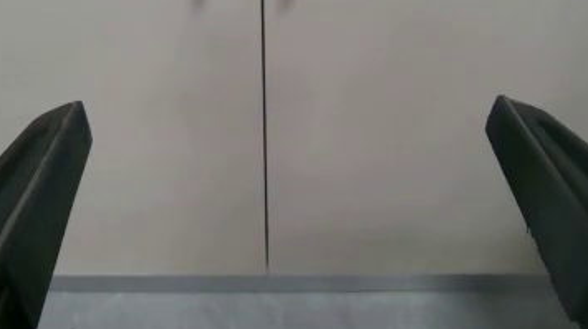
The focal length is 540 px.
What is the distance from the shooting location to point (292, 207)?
25.83 inches

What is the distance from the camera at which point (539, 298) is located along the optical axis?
2.794 ft

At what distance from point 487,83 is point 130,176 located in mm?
400

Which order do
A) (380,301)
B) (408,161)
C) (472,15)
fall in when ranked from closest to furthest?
(472,15), (408,161), (380,301)

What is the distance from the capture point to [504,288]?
33.86 inches

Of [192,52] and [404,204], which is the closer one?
[192,52]

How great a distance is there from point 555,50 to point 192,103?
355mm

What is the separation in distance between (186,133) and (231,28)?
13.6cm

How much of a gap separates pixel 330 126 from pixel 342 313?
372 millimetres

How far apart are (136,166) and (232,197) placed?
0.119m

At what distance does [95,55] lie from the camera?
0.503 metres

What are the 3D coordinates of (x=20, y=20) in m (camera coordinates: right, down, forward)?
(-0.255, -0.135, 0.475)

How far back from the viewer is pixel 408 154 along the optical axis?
0.602 meters

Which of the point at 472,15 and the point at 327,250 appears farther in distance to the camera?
the point at 327,250

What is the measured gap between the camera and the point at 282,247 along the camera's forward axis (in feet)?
2.322

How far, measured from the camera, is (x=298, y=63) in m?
0.518

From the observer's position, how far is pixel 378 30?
49.8 cm

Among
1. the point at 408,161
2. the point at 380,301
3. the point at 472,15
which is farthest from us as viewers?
the point at 380,301

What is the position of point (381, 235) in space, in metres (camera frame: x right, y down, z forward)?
(0.110, 0.089, 0.696)

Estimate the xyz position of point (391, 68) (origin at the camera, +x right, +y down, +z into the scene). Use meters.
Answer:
(0.094, -0.094, 0.526)

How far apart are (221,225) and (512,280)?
18.57 inches

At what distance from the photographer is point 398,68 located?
0.527 m

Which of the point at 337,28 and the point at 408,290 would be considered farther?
the point at 408,290
